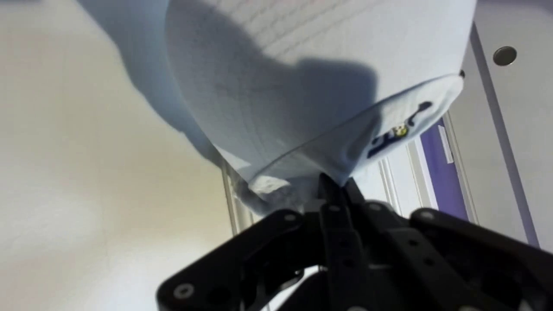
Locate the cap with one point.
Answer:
(276, 90)

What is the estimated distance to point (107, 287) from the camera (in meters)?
0.19

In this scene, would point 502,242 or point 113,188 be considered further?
point 113,188

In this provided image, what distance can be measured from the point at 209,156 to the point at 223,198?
0.04 m

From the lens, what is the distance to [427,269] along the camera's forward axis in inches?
3.34

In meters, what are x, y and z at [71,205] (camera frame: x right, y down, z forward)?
(-0.120, 0.028, 0.184)

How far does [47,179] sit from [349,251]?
173mm

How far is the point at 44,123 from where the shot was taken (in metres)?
0.18

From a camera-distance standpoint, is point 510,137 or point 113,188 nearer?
point 113,188

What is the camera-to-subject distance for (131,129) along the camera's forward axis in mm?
221

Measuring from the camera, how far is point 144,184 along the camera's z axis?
0.722 feet

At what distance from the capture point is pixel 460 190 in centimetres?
100.2

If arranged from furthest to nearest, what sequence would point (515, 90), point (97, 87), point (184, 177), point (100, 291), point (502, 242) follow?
point (515, 90)
point (184, 177)
point (97, 87)
point (100, 291)
point (502, 242)

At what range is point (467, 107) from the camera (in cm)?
105.3

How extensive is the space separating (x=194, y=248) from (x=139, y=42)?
163 millimetres

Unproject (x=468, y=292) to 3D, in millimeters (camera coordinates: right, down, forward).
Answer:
(44, 32, 74)

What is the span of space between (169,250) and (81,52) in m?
0.14

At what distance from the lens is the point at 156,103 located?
241mm
